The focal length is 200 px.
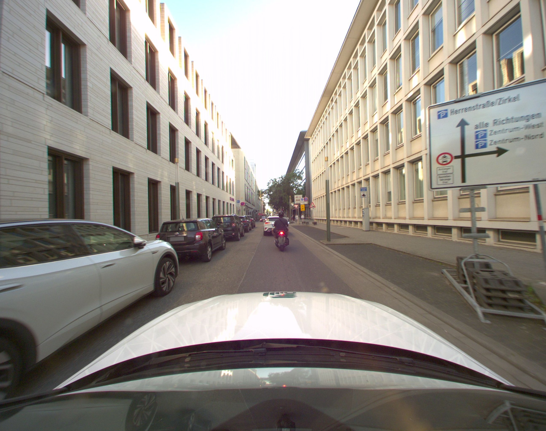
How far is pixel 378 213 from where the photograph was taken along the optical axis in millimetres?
14340

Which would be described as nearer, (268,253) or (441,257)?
(441,257)

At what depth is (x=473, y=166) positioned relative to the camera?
3.68 m

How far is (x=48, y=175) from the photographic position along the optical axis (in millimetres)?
6039

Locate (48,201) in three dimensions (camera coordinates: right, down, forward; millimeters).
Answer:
(-6710, -380, 6004)

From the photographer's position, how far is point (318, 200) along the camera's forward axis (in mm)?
31535

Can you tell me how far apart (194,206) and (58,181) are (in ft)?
35.0

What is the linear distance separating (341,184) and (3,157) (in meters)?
21.1

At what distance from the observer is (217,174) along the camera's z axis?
81.8ft

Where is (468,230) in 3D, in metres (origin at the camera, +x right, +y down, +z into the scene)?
(7.38, 0.64, 7.86)

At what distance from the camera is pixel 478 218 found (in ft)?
23.4

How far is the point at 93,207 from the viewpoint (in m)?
7.53

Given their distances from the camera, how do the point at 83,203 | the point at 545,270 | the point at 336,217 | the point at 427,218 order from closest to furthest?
the point at 545,270, the point at 83,203, the point at 427,218, the point at 336,217

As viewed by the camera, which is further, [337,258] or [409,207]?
[409,207]

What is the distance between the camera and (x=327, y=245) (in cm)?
975

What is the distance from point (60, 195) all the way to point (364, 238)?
1285 centimetres

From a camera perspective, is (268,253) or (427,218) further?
(427,218)

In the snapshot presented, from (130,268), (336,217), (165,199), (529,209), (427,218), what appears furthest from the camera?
(336,217)

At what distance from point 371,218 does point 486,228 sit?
7859mm

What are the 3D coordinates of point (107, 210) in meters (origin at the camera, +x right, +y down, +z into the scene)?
(-6.74, -0.14, 8.12)

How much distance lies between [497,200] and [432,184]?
512 cm

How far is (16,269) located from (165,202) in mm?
11733

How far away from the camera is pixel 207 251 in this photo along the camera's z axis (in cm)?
683
